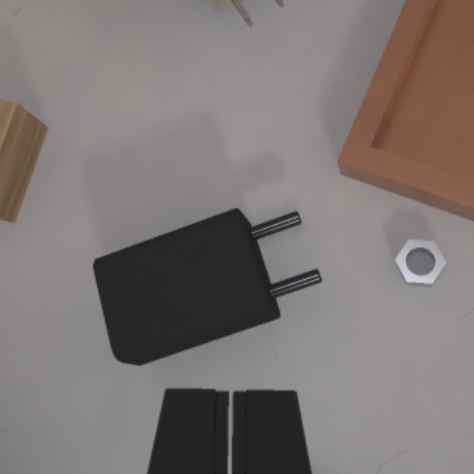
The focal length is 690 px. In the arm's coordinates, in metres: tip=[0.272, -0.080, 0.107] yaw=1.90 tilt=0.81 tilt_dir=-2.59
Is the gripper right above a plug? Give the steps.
Plug: at (191, 287)
Going straight down, the gripper lands at: (291, 425)
Gap right in the picture ≈ -0.024 m
Gap up in the picture ≈ 0.038 m
Picture right, in the arm's axes = (cos(yaw), sin(yaw)) = (cos(1.90), sin(1.90)) = (-0.323, 0.946)
Picture up, in the arm's axes = (-sin(yaw), cos(yaw)) = (-0.946, -0.323)
Move = gap right * picture right + gap up * picture up = -0.024 * (-0.323, 0.946) + 0.038 * (-0.946, -0.323) = (-0.028, -0.035) m
New position = tip + move = (0.272, -0.080) + (-0.028, -0.035) = (0.244, -0.115) m
Length of the move = sqrt((-0.028)^2 + (-0.035)^2) = 0.045 m
Lined up (within 0.02 m)? 0.045 >= 0.02, so no
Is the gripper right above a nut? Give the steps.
Nut: at (420, 248)
Going straight down, the gripper lands at: (291, 425)
Gap right in the picture ≈ 0.041 m
Gap up in the picture ≈ 0.052 m
Picture right, in the arm's axes = (cos(yaw), sin(yaw)) = (cos(1.90), sin(1.90)) = (-0.323, 0.946)
Picture up, in the arm's axes = (-sin(yaw), cos(yaw)) = (-0.946, -0.323)
Move = gap right * picture right + gap up * picture up = 0.041 * (-0.323, 0.946) + 0.052 * (-0.946, -0.323) = (-0.062, 0.022) m
New position = tip + move = (0.272, -0.080) + (-0.062, 0.022) = (0.210, -0.058) m
Length of the move = sqrt((-0.062)^2 + 0.022^2) = 0.066 m
Lined up (within 0.02 m)? 0.066 >= 0.02, so no
